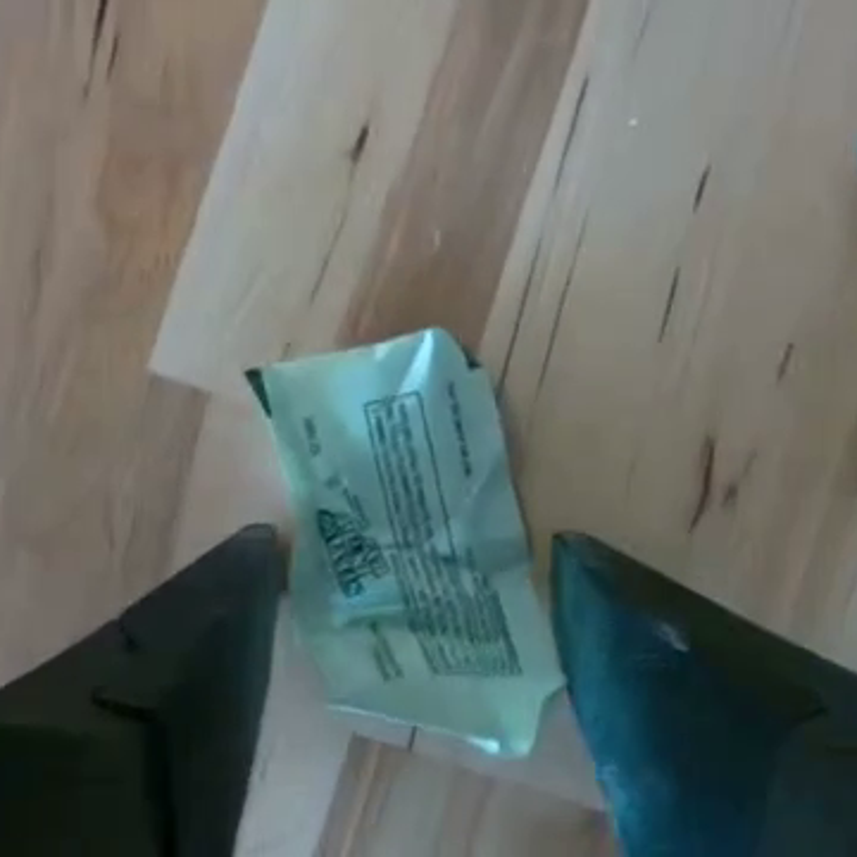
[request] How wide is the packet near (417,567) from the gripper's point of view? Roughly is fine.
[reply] Around 3 cm
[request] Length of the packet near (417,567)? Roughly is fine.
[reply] Around 6 cm
